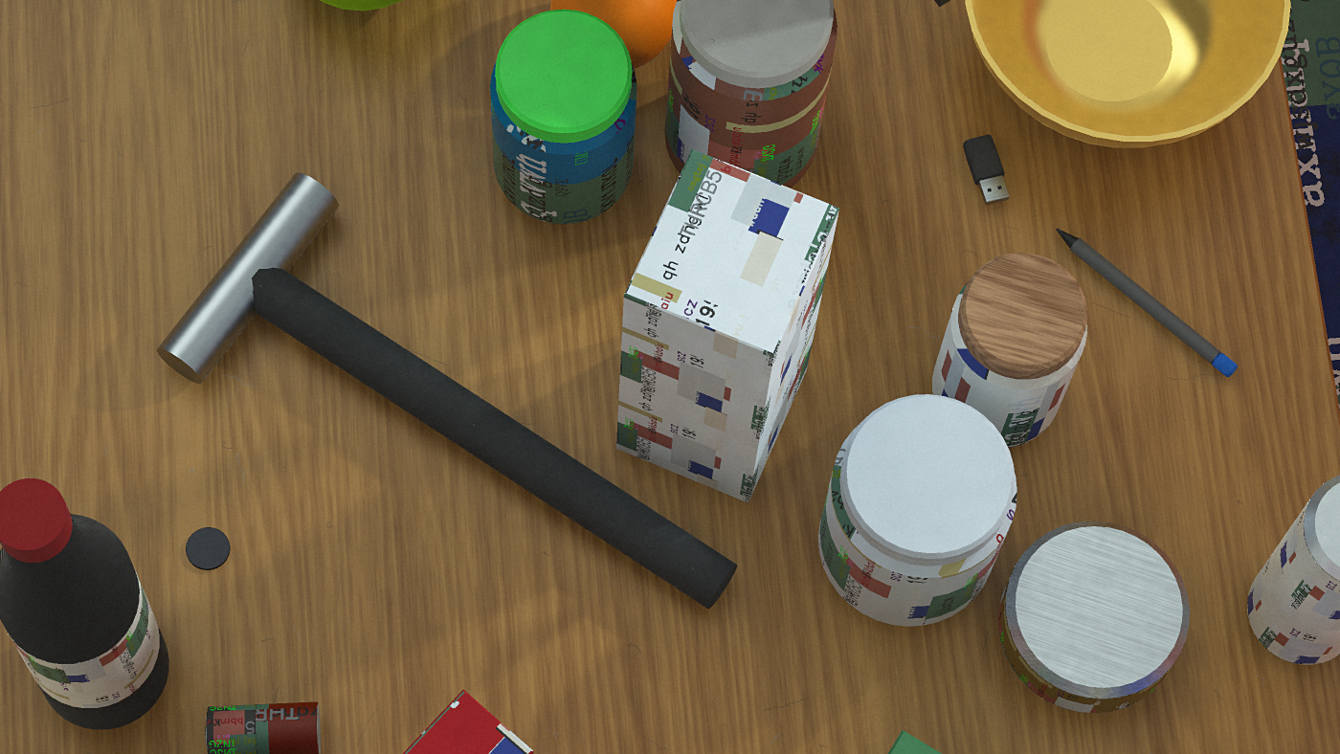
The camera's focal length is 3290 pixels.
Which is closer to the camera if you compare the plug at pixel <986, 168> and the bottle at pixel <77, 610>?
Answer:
The bottle
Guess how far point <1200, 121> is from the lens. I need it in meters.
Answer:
Approx. 1.60 m
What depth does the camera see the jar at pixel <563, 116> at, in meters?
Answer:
Approx. 1.51 m
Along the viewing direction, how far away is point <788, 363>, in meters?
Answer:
Approx. 1.46 m
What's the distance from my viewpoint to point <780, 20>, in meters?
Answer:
Approx. 1.49 m
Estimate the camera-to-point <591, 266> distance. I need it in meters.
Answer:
Approx. 1.60 m
